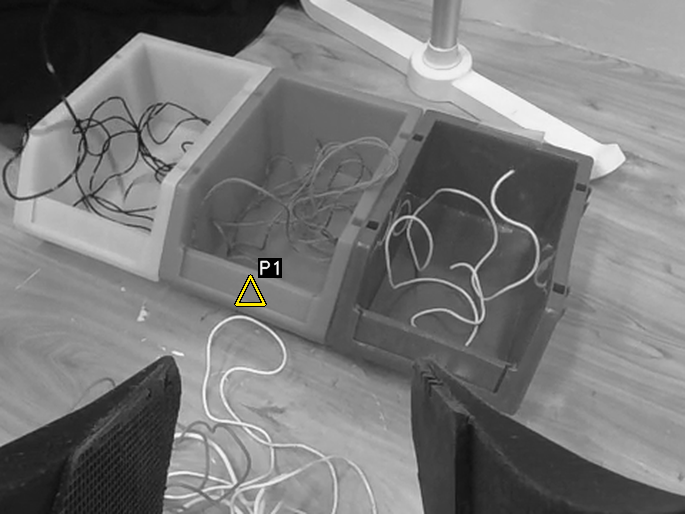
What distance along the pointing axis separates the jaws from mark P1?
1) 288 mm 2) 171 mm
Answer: 2
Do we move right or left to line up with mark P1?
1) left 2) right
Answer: 1
